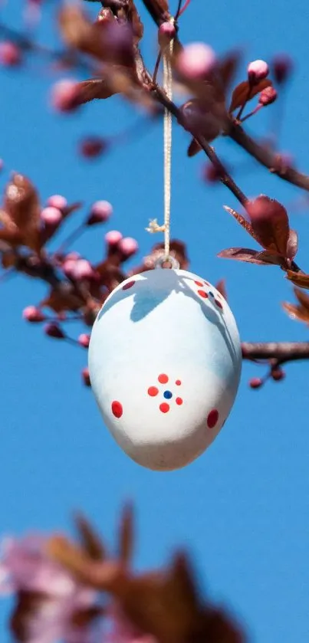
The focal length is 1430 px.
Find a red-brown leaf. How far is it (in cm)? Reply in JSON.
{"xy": [247, 256], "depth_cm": 43.2}
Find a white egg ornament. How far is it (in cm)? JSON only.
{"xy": [164, 366], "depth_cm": 40.9}
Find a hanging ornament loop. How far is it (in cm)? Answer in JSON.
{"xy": [166, 158], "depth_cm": 43.3}
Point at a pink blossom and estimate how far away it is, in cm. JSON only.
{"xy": [196, 60], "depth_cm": 31.4}
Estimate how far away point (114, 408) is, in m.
0.418
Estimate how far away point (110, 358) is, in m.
0.418
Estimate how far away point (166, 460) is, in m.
0.422
